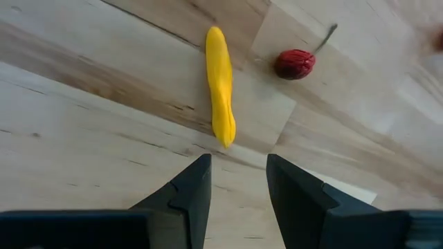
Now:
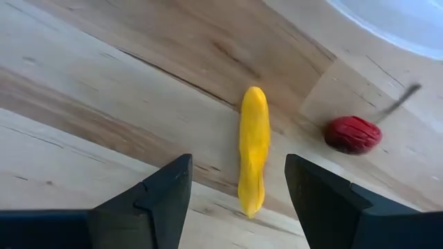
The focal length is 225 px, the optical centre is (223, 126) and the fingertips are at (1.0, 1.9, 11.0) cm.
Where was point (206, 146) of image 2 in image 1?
[179, 86]
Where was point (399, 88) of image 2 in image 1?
[321, 28]
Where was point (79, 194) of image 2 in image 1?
[65, 145]
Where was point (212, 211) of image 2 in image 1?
[192, 152]
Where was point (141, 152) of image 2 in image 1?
[122, 95]
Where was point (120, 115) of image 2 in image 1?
[102, 59]
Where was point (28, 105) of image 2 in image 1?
[16, 53]
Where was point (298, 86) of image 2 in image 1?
[247, 28]
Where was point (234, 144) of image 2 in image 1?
[203, 83]
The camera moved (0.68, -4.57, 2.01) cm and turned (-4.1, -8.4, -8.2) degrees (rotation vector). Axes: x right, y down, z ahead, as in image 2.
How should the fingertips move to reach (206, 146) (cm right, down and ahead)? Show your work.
Same point in image 1: (179, 86)
Lens distortion: small
Without the rotation = (179, 86) rotated by (4.1, 8.4, 8.2) degrees = (219, 66)
Disparity in y = 66 - 146 = -80 px
Pixels from centre = 66 - 126 = -60 px
Depth = (focal length × move down - pixels from centre × move ahead) / disparity = (225 × (-4.57) - (-60) × 2.01) / (-80) = (-1028.25 - (-120.6)) / (-80) = -907.65 / (-80) = 11.3 cm
Right of the camera = (x - centre x) × depth / focal length = (206 - 223) × 11.3 / 225 = -0.9 cm
Down from the camera = (y - centre y) × depth / focal length = (146 - 126) × 11.3 / 225 = 1.0 cm
From the fingertips = (right, down, depth) - fingertips = (-0.9, 1.0, 11.3) - (1.0, 1.9, 11.0) = (-1.9, -0.9, 0.3) cm
Would closing now pinch that exact spot? maybe
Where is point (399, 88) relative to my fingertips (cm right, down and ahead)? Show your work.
Same point in image 1: (321, 28)
Lens distortion: small
Without the rotation = (321, 28) rotated by (4.1, 8.4, 8.2) degrees = (384, 18)
Disparity in y = 18 - 88 = -70 px
Pixels from centre = 18 - 126 = -108 px
Depth = (focal length × move down - pixels from centre × move ahead) / disparity = (225 × (-4.57) - (-108) × 2.01) / (-70) = (-1028.25 - (-217.08)) / (-70) = -811.17 / (-70) = 11.6 cm
Right of the camera = (x - centre x) × depth / focal length = (399 - 223) × 11.6 / 225 = 9.1 cm
Down from the camera = (y - centre y) × depth / focal length = (88 - 126) × 11.6 / 225 = -2.0 cm
From the fingertips = (right, down, depth) - fingertips = (9.1, -2.0, 11.6) - (1.0, 1.9, 11.0) = (8.1, -3.9, 0.6) cm
Would closing now pinch that exact spot? no
